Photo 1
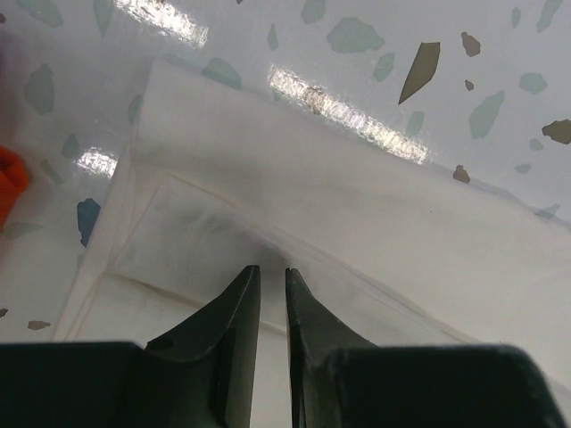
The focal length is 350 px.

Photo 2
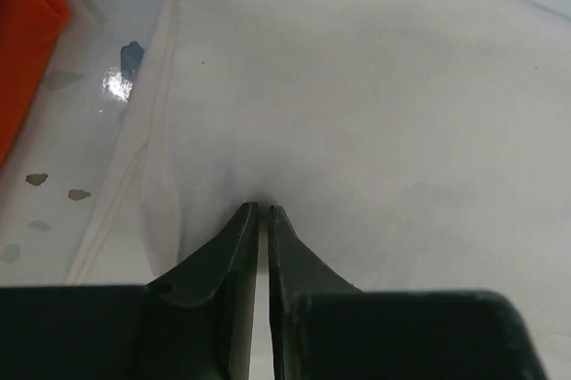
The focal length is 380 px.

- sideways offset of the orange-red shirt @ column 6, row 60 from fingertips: 7.5 centimeters to the left.
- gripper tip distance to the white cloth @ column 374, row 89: 6.3 centimeters.
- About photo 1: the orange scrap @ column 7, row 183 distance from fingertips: 10.0 centimeters.
